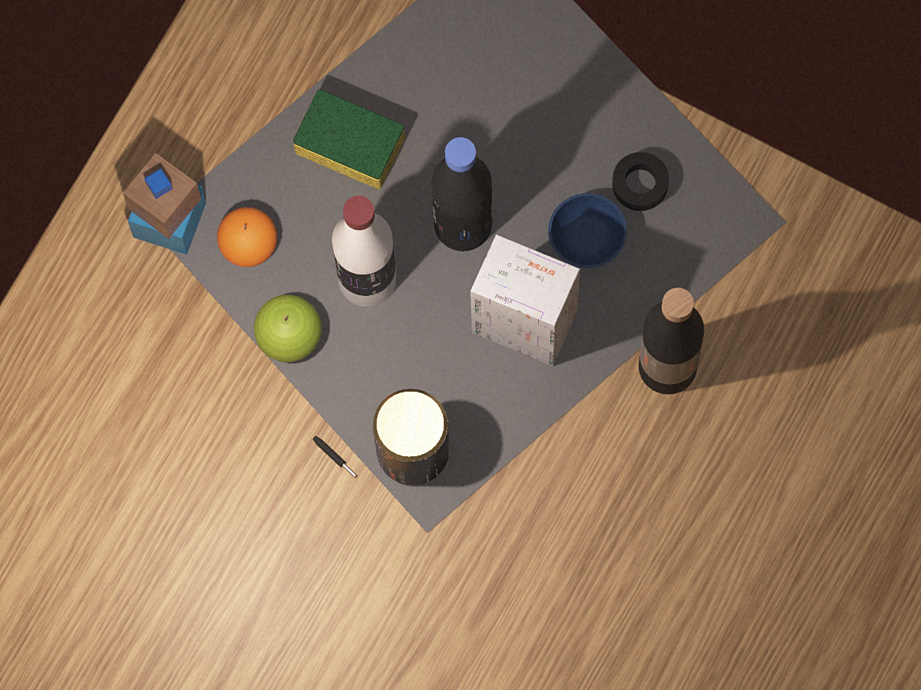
depth of the plug located at x=332, y=455 - 3.69 meters.
dist the bottle located at x=462, y=197 to the plug located at x=332, y=455 - 0.30 meters.
pixel x=355, y=651 camera distance - 3.64 meters.
